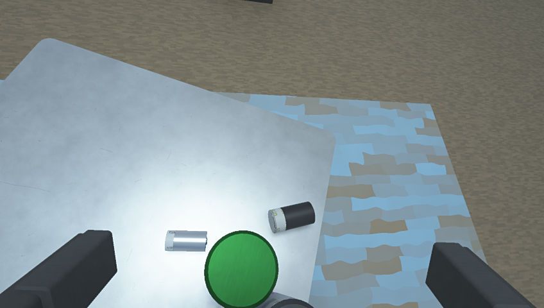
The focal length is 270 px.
<question>the depth at the can at (x=241, y=270)?</question>
<answer>The camera sees the can at (x=241, y=270) at a depth of 26.4 cm.</answer>
<question>the depth at the battery at (x=185, y=240)?</question>
<answer>The camera sees the battery at (x=185, y=240) at a depth of 34.2 cm.</answer>
<question>the depth at the surface at (x=495, y=70)?</question>
<answer>The camera sees the surface at (x=495, y=70) at a depth of 193.6 cm.</answer>
<question>the depth at the surface at (x=73, y=172)?</question>
<answer>The camera sees the surface at (x=73, y=172) at a depth of 37.2 cm.</answer>
<question>the depth at the surface at (x=423, y=113)?</question>
<answer>The camera sees the surface at (x=423, y=113) at a depth of 54.7 cm.</answer>
